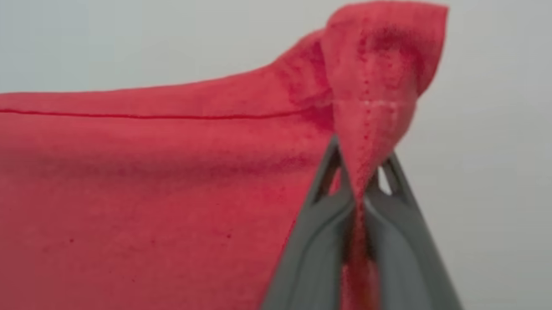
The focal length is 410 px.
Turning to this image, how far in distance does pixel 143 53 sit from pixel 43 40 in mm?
188

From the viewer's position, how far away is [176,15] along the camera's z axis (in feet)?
1.77

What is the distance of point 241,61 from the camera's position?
1.700 feet

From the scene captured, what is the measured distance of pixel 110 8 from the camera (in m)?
0.58

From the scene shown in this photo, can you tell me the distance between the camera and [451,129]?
419mm

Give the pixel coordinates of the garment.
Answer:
(381, 52)

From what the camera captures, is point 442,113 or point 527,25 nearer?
point 527,25

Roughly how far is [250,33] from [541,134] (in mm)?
351

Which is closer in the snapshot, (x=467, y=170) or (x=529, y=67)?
(x=529, y=67)

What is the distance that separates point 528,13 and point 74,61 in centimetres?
61.2

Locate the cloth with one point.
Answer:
(73, 223)

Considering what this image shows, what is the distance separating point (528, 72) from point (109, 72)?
549 millimetres

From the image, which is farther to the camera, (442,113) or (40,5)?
(40,5)

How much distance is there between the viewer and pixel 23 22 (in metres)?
0.67

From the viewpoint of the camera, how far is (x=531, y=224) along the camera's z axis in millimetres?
416

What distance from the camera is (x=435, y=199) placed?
45.6 centimetres

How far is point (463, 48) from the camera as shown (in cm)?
38.5

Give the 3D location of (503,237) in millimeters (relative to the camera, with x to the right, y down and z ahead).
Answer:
(257, 97, 437)

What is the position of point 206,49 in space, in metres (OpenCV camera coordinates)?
(-0.088, -0.136, 0.536)
